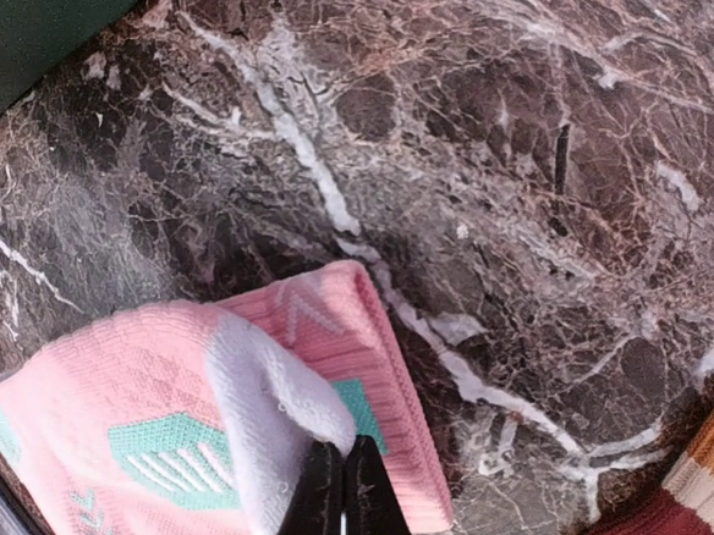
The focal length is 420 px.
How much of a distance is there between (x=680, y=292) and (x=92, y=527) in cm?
20.9

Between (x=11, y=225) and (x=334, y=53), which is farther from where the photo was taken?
(x=11, y=225)

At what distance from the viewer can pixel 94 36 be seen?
4.86 inches

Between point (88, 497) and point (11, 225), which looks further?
point (11, 225)

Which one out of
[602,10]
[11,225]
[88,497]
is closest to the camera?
[602,10]

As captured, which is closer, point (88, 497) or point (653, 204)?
point (653, 204)

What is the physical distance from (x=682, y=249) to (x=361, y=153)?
0.086 meters

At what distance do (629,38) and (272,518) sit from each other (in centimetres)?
14.1

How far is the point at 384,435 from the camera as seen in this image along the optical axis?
0.094 meters

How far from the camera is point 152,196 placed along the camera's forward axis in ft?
0.409

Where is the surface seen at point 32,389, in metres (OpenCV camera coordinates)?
(-0.111, 0.042, 0.110)

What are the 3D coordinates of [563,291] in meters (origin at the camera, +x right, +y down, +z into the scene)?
(0.050, 0.006, 0.094)

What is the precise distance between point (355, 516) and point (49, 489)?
0.458ft

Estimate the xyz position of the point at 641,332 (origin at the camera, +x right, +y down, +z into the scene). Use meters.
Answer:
(0.072, 0.016, 0.089)

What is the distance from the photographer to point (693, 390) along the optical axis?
0.280 ft

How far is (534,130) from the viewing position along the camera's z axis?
0.089 meters

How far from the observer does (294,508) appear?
0.063m

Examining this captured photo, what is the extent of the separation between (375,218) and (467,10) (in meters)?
0.059

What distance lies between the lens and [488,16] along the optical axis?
8.7cm

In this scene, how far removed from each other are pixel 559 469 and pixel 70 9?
0.664ft

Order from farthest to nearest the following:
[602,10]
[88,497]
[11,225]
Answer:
[11,225]
[88,497]
[602,10]

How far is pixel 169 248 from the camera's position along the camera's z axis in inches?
4.96

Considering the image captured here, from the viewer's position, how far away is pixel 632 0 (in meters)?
0.075
